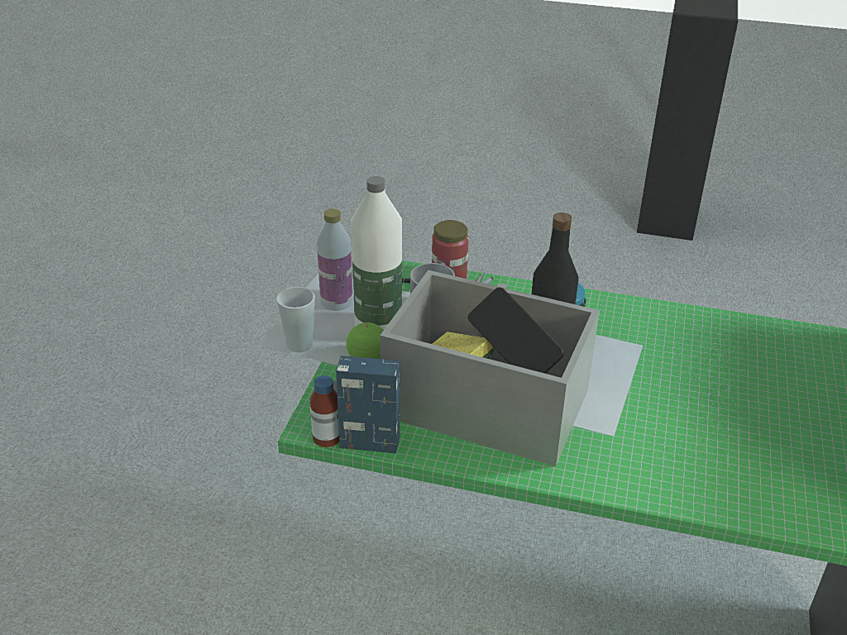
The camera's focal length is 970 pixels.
Prompt: What's the length of the vector from the phone seen at (x=514, y=332) to the box seen at (x=368, y=403)? Answer in a sentence.
Response: Measured in 3D, the distance from the phone seen at (x=514, y=332) to the box seen at (x=368, y=403) is 0.26 metres.

Prompt: Quick one: depth of the cup seen at (x=297, y=317)? Answer in a sentence.
Response: Judging by eye, the cup seen at (x=297, y=317) is 1.69 metres from the camera.

Prompt: The box seen at (x=368, y=403): more than 3 metres from the lens or not?
Response: no

Prompt: Taking depth into account, what's the distance between the spot at pixel (x=662, y=535) and the cup seen at (x=297, y=317)? Answer in a sentence.
Response: distance from the spot at pixel (x=662, y=535) to the cup seen at (x=297, y=317) is roughly 1.27 metres

Prompt: How far back from the lens is the spot at pixel (x=238, y=336)? Answer in a sentence.
Response: The image puts the spot at pixel (x=238, y=336) at a depth of 3.12 metres.

Prompt: Distance of the phone seen at (x=514, y=332) from the lens? Answer in a sentence.
Response: The camera sees the phone seen at (x=514, y=332) at a depth of 1.54 metres.

